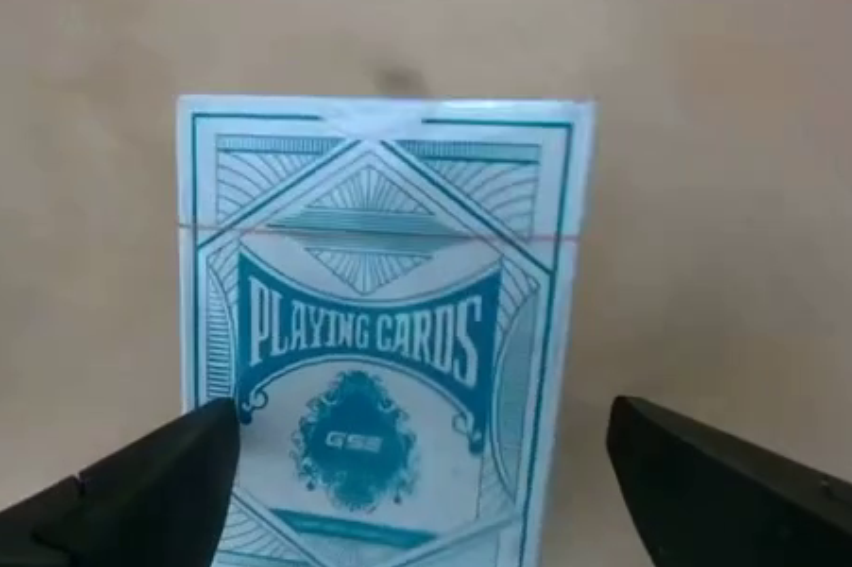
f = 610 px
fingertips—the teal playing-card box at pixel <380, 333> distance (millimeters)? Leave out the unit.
20
